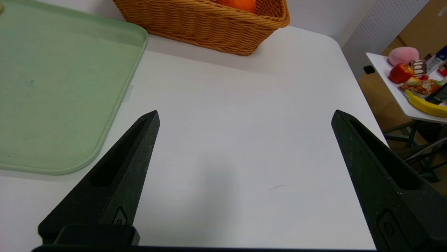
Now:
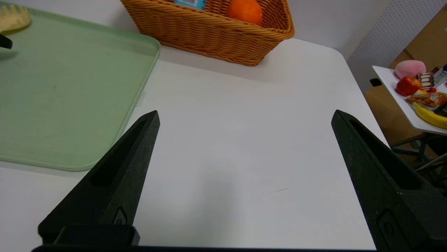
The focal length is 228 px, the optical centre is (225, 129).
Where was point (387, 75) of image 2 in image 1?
[380, 62]
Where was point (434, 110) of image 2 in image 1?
[426, 97]
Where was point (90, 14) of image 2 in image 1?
out of view
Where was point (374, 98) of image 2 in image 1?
[367, 85]
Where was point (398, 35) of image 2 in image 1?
[392, 21]
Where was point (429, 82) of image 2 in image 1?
[421, 69]
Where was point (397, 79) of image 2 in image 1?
[390, 67]
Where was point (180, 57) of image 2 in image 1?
[169, 47]
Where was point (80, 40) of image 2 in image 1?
[59, 29]
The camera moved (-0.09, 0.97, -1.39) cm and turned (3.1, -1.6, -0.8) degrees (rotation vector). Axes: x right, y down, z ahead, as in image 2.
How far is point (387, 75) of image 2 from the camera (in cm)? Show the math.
In image 1: (380, 62)
Lens distortion: small
Corrected for the turn = (380, 62) rotated by (-3.1, 1.6, 0.8) degrees = (388, 76)
Parallax in x = 388 − 387 = 1 px, too small to triangulate
Depth by eye ≈ 109.9 cm
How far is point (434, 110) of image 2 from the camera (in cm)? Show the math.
In image 1: (426, 97)
Lens distortion: small
Corrected for the turn = (426, 97) rotated by (-3.1, 1.6, 0.8) degrees = (437, 112)
Parallax in x = 437 − 434 = 3 px, too small to triangulate
Depth by eye ≈ 91.3 cm
